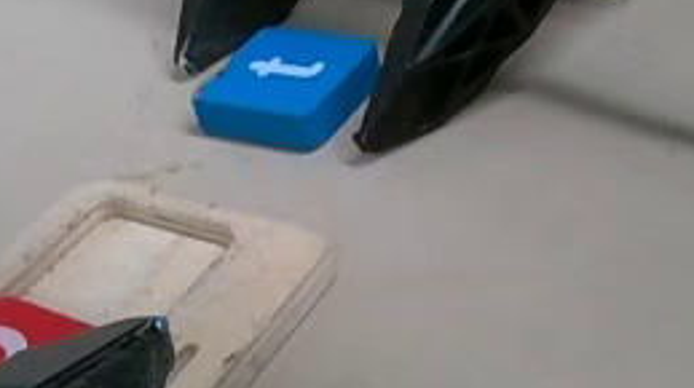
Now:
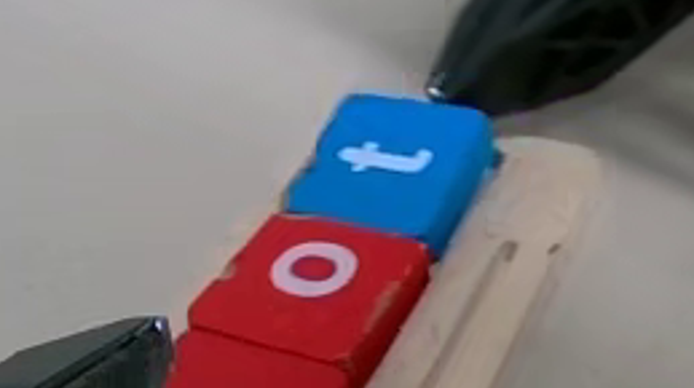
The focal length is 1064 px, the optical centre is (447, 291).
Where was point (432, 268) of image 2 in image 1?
hidden
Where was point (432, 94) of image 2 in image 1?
moved
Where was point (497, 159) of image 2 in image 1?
moved
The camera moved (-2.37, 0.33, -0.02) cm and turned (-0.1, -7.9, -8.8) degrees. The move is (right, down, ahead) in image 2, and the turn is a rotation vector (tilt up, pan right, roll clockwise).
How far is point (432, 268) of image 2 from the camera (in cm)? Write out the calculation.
In image 1: hidden, so can't triangulate
Depth by eye ≈ 18.1 cm
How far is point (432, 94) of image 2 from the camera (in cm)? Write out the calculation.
In image 1: it moved, so can't triangulate
Depth by eye ≈ 21.0 cm
